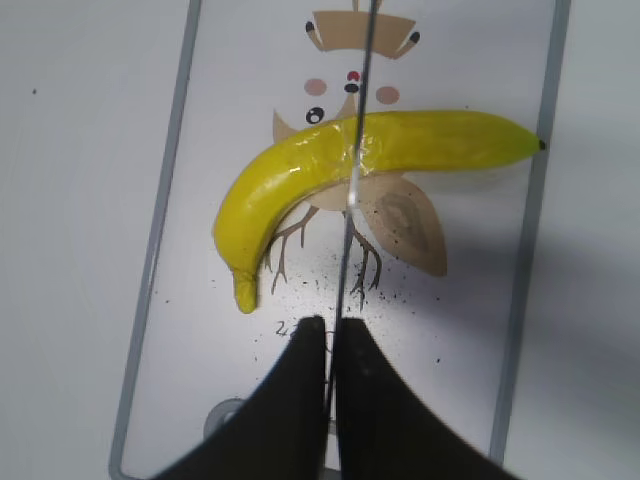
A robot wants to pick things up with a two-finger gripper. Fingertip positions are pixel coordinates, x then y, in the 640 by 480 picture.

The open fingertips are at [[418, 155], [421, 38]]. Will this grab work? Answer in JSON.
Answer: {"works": false, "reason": "finger_hits_object"}

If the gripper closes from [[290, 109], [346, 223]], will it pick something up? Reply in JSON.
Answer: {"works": true}

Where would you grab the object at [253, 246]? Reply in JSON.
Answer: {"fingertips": [[314, 112], [367, 205]]}

